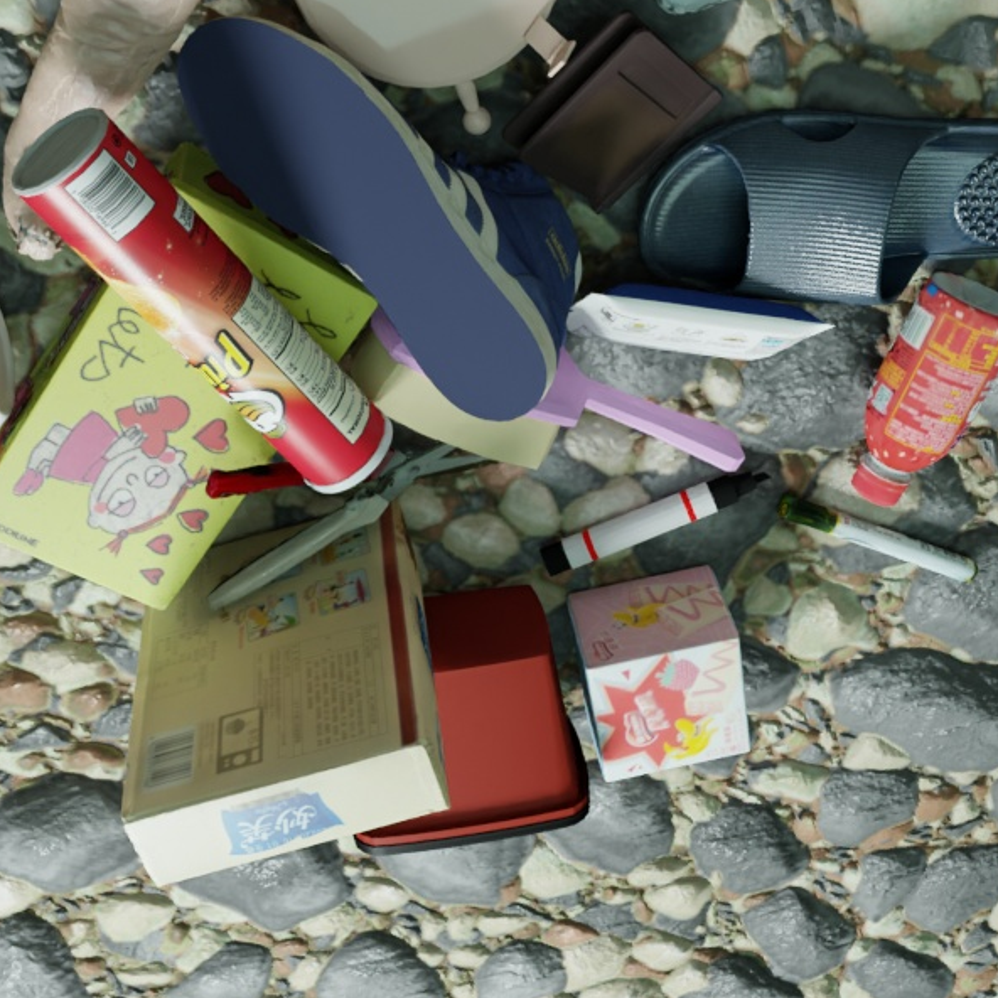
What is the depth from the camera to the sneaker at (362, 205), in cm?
76.4
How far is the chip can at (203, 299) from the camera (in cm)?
71.1
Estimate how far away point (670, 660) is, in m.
0.916
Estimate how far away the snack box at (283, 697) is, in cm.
83.5
